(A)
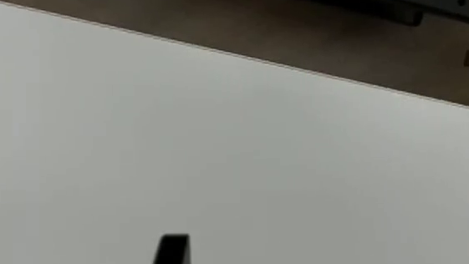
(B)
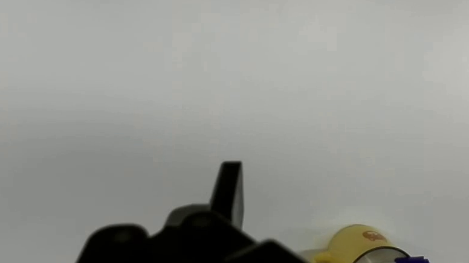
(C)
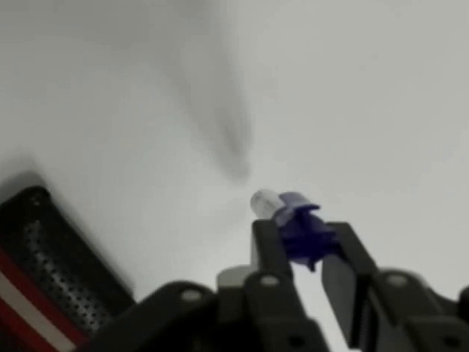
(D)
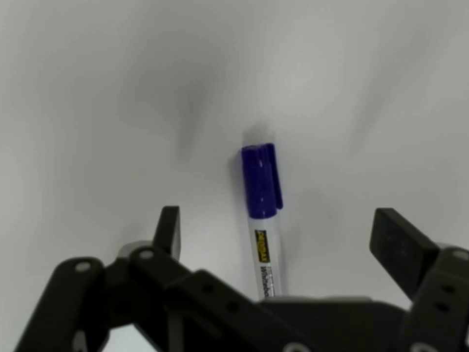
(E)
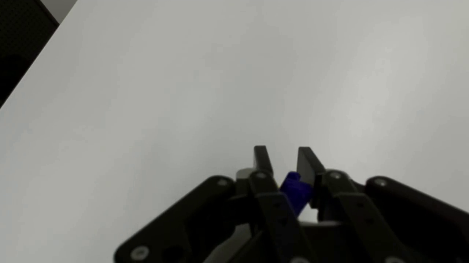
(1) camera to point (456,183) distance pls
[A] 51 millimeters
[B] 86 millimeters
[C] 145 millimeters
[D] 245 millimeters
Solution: [D]
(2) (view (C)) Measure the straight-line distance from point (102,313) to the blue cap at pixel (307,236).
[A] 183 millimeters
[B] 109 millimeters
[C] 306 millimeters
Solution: [A]
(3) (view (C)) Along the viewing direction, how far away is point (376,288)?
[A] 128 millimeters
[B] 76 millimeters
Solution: [A]
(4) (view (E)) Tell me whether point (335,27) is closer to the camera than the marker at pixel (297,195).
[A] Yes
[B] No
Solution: [B]
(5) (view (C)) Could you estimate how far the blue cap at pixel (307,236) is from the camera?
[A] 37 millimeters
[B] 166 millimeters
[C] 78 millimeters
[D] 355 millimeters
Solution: [B]
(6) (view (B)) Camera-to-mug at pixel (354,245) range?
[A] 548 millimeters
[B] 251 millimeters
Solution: [A]
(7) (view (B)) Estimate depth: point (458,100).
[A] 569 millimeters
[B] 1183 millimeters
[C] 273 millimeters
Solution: [A]
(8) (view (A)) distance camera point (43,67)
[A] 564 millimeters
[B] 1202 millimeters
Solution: [A]
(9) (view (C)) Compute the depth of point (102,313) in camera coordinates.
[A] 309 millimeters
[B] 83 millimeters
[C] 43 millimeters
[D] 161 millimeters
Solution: [A]
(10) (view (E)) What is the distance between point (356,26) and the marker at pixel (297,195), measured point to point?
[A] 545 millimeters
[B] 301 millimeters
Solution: [B]
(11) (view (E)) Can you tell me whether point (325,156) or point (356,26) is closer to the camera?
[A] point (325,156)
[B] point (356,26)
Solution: [A]
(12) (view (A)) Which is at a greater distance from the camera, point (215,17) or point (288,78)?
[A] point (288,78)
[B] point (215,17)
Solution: [B]
